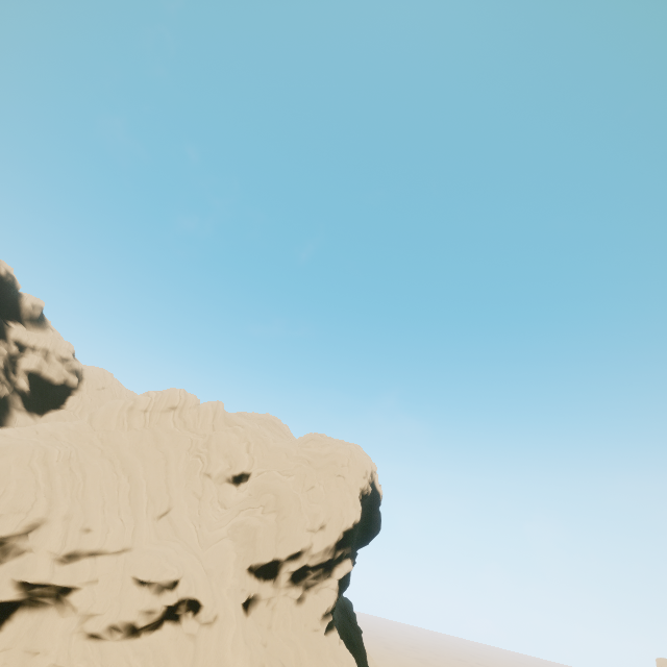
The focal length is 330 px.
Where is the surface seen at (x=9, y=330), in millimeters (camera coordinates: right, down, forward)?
(-76291, -614, 78625)

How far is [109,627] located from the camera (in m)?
23.1

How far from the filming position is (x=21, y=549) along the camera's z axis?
23359 mm

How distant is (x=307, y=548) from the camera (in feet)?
97.1

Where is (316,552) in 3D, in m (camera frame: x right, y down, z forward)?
(-1.54, 19.66, 29.89)

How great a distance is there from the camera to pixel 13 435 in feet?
102

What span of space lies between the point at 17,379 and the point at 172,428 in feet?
214

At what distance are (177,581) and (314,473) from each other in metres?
14.5

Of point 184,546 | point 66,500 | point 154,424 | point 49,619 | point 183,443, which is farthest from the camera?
point 154,424

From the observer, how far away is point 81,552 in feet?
81.4

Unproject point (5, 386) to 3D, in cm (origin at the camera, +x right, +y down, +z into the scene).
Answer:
(-7175, 1152, 7300)

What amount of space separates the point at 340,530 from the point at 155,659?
1578 cm

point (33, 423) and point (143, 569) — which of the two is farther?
point (33, 423)

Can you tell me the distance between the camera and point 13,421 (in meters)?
71.9

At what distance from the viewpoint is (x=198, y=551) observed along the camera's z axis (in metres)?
28.5

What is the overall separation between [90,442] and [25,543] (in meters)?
10.9

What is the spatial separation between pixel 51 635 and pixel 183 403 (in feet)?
77.6

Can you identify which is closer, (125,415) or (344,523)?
(344,523)

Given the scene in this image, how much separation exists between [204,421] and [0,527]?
20.6 m

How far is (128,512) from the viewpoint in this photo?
28500mm

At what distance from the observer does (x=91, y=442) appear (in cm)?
3328

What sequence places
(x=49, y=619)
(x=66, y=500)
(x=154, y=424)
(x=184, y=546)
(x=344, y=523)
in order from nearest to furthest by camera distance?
(x=49, y=619), (x=66, y=500), (x=184, y=546), (x=344, y=523), (x=154, y=424)
